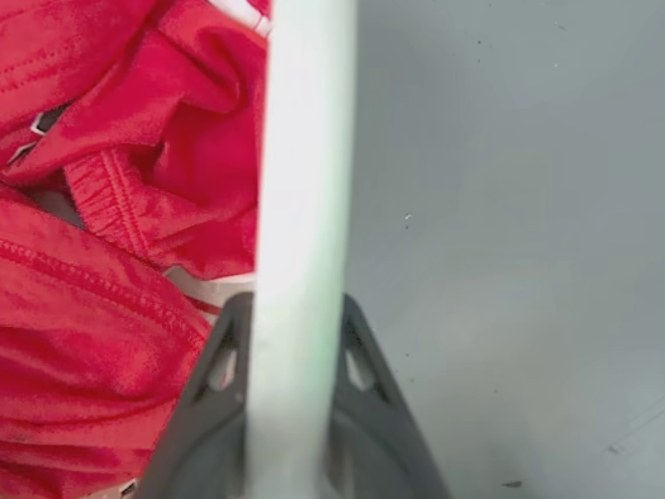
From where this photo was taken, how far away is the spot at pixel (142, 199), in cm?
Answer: 22.8cm
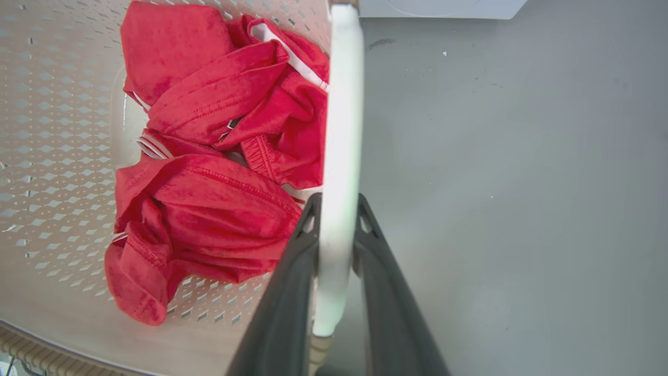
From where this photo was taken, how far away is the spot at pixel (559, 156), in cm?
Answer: 36.9cm
